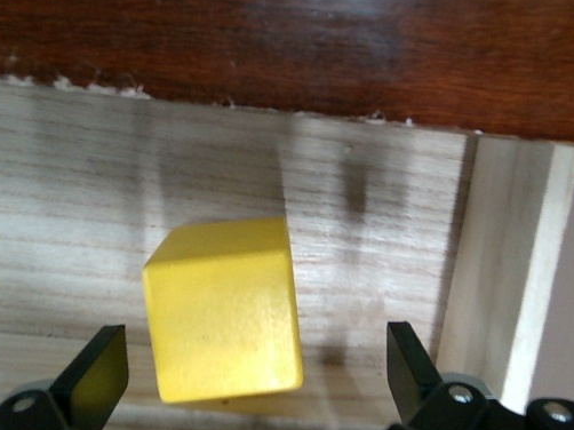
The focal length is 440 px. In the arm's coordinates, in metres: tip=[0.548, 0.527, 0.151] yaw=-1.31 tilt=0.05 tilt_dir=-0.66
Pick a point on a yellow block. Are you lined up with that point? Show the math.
Yellow block: at (223, 311)
Where the gripper would land: (257, 330)
Error right in the picture ≈ -0.011 m
Error up in the picture ≈ 0.014 m
Picture right, in the arm's axes = (cos(yaw), sin(yaw)) = (cos(-1.31), sin(-1.31)) = (0.258, -0.966)
Picture up, in the arm's axes = (-sin(yaw), cos(yaw)) = (0.966, 0.258)
Move = error right × picture right + error up × picture up = -0.011 × (0.258, -0.966) + 0.014 × (0.966, 0.258) = (0.011, 0.014) m
Goal = tip + move = (0.548, 0.527) + (0.011, 0.014) = (0.559, 0.541) m
Distance to move = √(0.011² + 0.014²) = 0.018 m
Lined up (within 0.02 m)? 0.018 < 0.02, so yes
